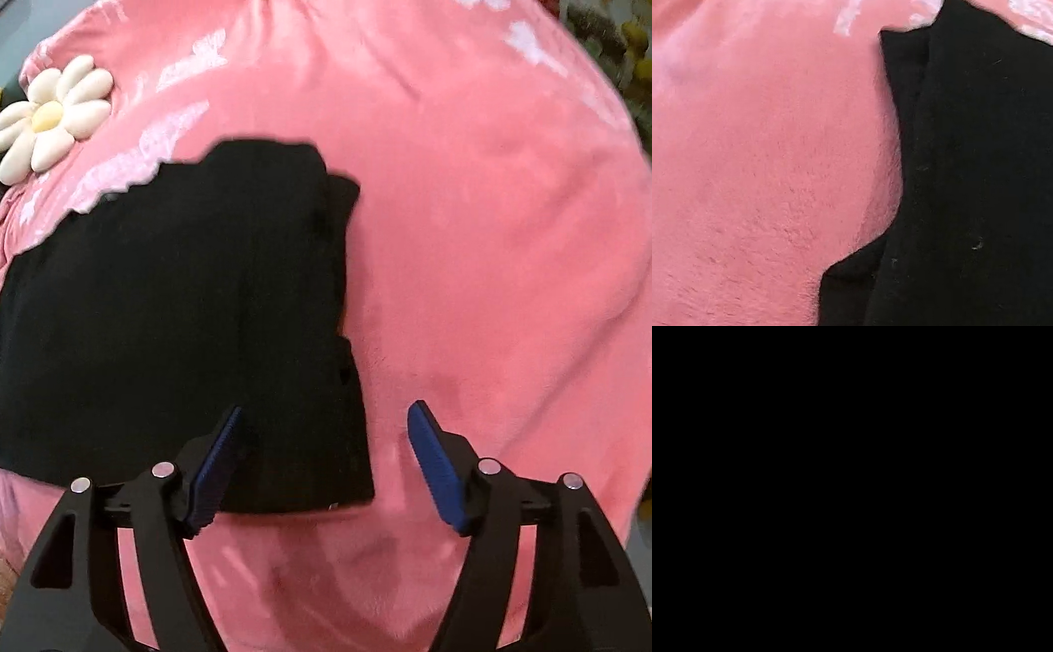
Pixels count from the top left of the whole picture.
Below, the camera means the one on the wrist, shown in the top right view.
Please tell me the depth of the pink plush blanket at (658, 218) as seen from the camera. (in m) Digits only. 0.17
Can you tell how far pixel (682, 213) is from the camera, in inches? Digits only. 7
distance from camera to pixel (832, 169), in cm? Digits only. 18
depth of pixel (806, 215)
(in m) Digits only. 0.16
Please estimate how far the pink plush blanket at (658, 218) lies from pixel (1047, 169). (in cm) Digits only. 20
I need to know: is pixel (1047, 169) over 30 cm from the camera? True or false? False.
